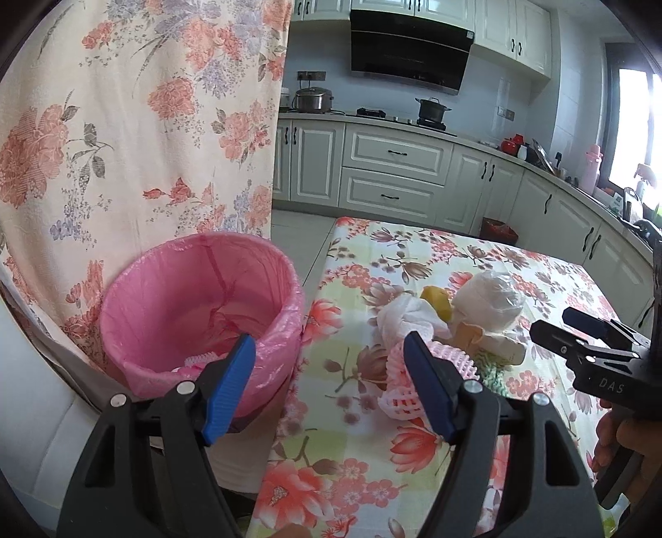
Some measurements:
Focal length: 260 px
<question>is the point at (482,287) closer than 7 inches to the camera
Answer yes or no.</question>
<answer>No.</answer>
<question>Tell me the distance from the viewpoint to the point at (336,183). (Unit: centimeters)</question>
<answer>177.5 centimeters.</answer>
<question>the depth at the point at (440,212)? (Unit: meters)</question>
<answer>1.708 meters.</answer>
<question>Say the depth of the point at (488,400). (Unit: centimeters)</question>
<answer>6.3 centimeters.</answer>
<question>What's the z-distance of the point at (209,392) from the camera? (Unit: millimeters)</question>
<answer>73 millimeters.</answer>
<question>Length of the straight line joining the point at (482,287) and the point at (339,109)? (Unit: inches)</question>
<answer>85.0 inches.</answer>
